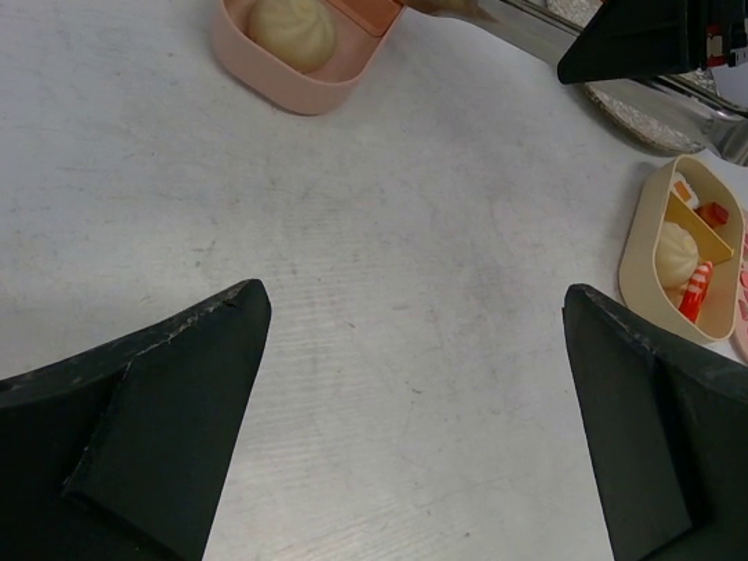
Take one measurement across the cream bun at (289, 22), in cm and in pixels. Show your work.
Real span ~ 5.9 cm
Endpoints: (257, 0), (334, 52)
Apparent span = sqrt((334 - 257)**2 + (52 - 0)**2) = 93 px
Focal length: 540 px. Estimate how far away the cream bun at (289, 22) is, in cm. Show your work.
Distance = focal length * real span / apparent span = 540 * 5.9 / 93 = 34.3 cm
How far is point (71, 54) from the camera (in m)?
0.30
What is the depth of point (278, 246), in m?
0.33
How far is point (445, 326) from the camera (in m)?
0.36
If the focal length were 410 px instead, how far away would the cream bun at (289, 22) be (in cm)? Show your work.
Distance = focal length * real span / apparent span = 410 * 5.9 / 93 = 26.0 cm
